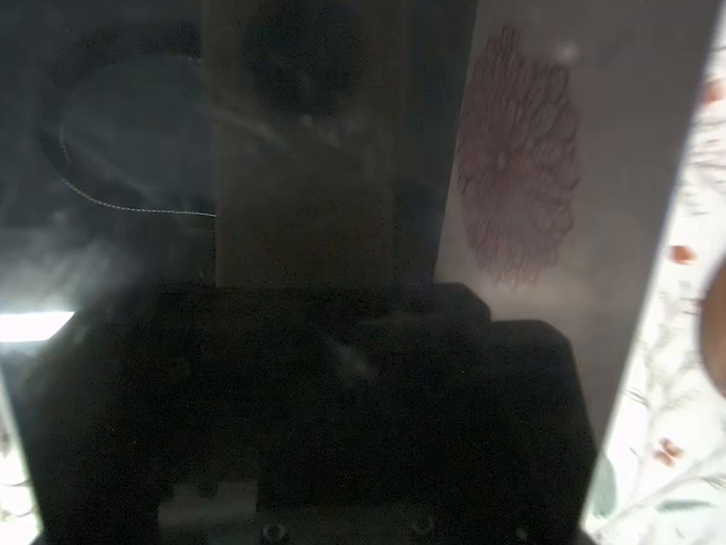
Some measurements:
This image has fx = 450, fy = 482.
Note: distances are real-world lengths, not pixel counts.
Query: distance between pixel (720, 361) and pixel (381, 517)? Use a full sentence.
Result: The distance separating pixel (720, 361) and pixel (381, 517) is roughly 258 mm.
Query: Estimate the camera's range to pixel (699, 114). Use a full sentence.
Result: The z-distance from the camera to pixel (699, 114) is 232 mm.
Query: Depth reading at pixel (617, 467)? Use a full sentence.
Result: Measured from the camera, pixel (617, 467) is 261 mm away.
Query: Please tell me the depth of pixel (381, 517) as seen from the camera. Use a full sentence.
Result: From the lens, pixel (381, 517) is about 60 mm away.
